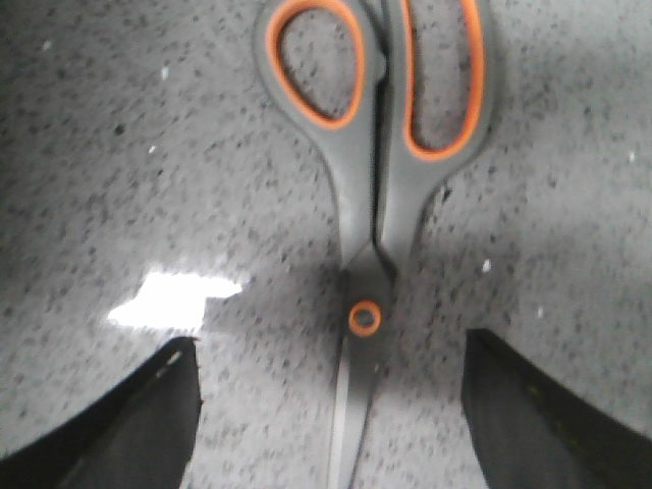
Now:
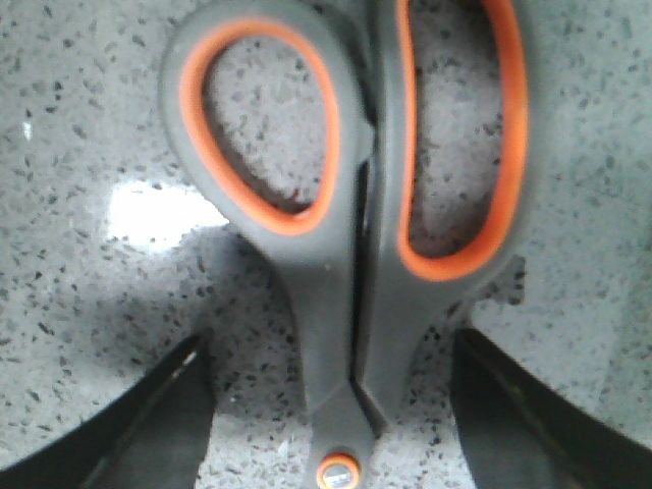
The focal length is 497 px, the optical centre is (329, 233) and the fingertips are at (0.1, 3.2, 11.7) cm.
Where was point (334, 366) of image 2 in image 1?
[361, 228]
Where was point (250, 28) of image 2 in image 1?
[308, 2]
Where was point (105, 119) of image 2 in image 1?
[214, 65]
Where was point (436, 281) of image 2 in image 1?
[430, 162]
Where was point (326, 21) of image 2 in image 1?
out of view
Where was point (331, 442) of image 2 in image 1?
[358, 291]
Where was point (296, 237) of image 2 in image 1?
[336, 131]
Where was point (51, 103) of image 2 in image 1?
[182, 55]
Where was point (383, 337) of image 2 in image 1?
[395, 204]
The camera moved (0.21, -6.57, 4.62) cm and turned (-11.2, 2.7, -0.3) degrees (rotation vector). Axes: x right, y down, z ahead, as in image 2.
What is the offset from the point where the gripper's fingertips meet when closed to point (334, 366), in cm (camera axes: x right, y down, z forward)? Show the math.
Same point in image 1: (361, 228)
Lens distortion: small
With the camera's turn undone = (361, 228) rotated by (11.2, -2.7, 0.3) degrees = (338, 130)
Disparity in y = 130 - 366 = -236 px
Pixels from centre = 130 - 233 = -103 px
Depth = (focal length * move down - pixels from centre * move ahead) / disparity = (497 * (-6.57) - (-103) * 4.62) / (-236) = (-3265.29 - (-475.86)) / (-236) = -2789.43 / (-236) = 11.8 cm
Right of the camera = (x - centre x) * depth / focal length = (334 - 329) * 11.8 / 497 = 0.1 cm
Down from the camera = (y - centre y) * depth / focal length = (366 - 233) * 11.8 / 497 = 3.2 cm
From the fingertips = (right, down, depth) - fingertips = (0.1, 3.2, 11.8) - (0.1, 3.2, 11.7) = (0.0, 0.0, 0.1) cm
Between the fingers? yes
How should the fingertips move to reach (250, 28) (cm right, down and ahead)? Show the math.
Same point in image 1: (308, 2)
Lens distortion: small
With the camera's turn undone = (308, 2) rotated by (11.2, -2.7, 0.3) degrees = (282, -131)
Disparity in y = -131 - 28 = -159 px
Pixels from centre = -131 - 233 = -364 px
Depth = (focal length * move down - pixels from centre * move ahead) / disparity = (497 * (-6.57) - (-364) * 4.62) / (-159) = (-3265.29 - (-1681.68)) / (-159) = -1583.61 / (-159) = 10.0 cm
Right of the camera = (x - centre x) * depth / focal length = (250 - 329) * 10.0 / 497 = -1.6 cm
Down from the camera = (y - centre y) * depth / focal length = (28 - 233) * 10.0 / 497 = -4.1 cm
From the fingertips = (right, down, depth) - fingertips = (-1.6, -4.1, 10.0) - (0.1, 3.2, 11.7) = (-1.7, -7.3, -1.7) cm
Between the fingers? no
